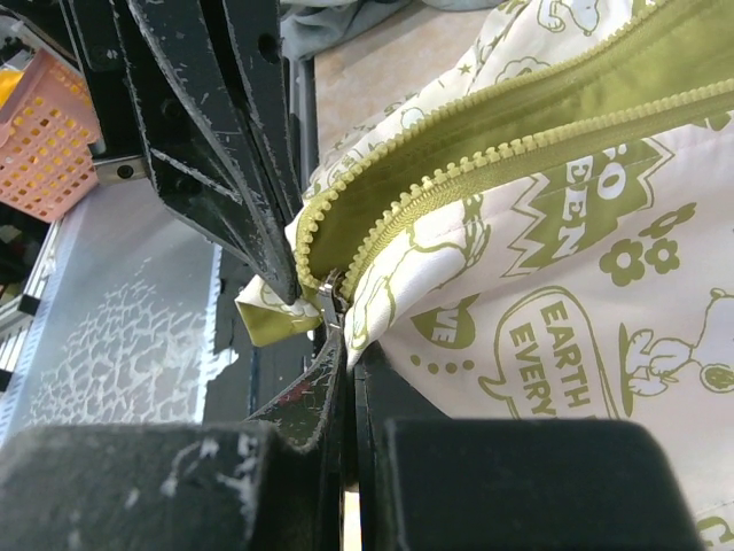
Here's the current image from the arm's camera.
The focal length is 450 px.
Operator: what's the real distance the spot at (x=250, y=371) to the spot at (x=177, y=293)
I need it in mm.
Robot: 172
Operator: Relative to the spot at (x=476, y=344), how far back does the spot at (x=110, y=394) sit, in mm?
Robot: 319
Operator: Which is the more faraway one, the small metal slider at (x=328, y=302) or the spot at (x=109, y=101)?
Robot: spot at (x=109, y=101)
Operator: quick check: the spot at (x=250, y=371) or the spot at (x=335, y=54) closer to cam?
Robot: spot at (x=250, y=371)
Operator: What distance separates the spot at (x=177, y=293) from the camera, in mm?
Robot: 489
